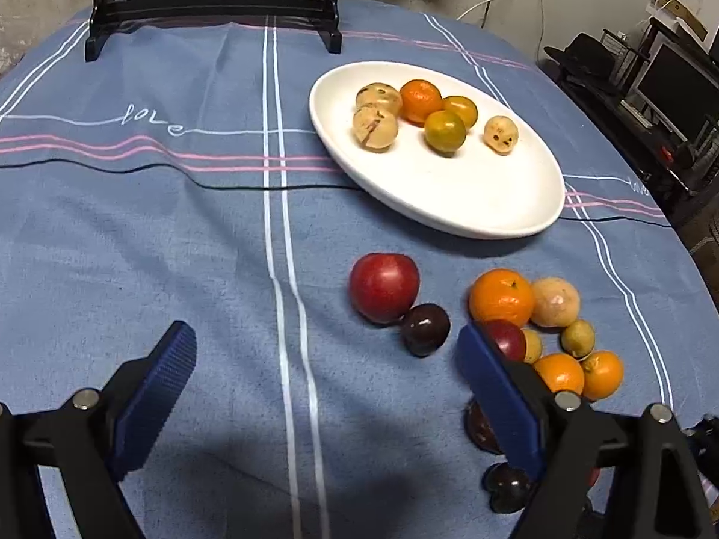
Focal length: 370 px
1. the dark plum, width
A: 17.3 cm
B: 9.7 cm
C: 3.0 cm
D: 5.4 cm
C: 3.0 cm
2. Estimate the distance from the camera to the tangerine.
A: 7.4 cm
B: 12.4 cm
C: 20.6 cm
D: 4.4 cm
C: 20.6 cm
3. What is the distance between the camera and the tan fruit?
A: 21.0 cm
B: 45.9 cm
A: 21.0 cm
